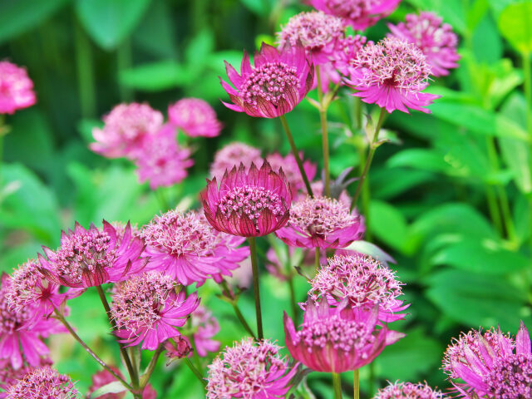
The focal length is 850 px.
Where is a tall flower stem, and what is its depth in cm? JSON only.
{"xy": [256, 287], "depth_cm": 23.8}
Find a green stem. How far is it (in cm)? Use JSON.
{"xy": [296, 154], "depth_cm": 25.9}
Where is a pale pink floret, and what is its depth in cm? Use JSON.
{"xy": [337, 337], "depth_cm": 20.5}
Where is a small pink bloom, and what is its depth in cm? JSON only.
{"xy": [194, 118], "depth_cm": 43.3}
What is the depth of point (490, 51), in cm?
47.4
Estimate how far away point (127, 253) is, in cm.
24.0
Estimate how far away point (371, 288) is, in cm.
22.4
